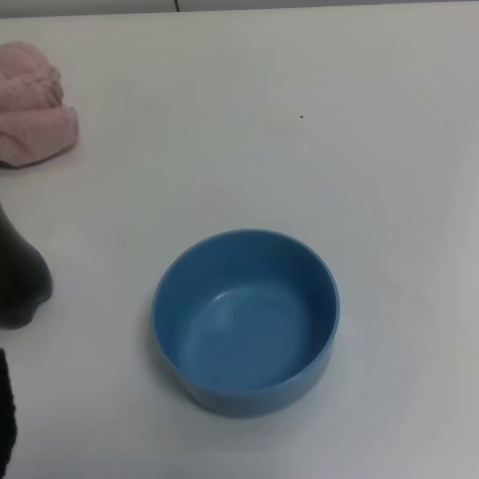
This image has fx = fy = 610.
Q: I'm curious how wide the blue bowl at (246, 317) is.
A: About 114 mm across.
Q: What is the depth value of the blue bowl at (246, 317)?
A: Somewhere near 410 mm.
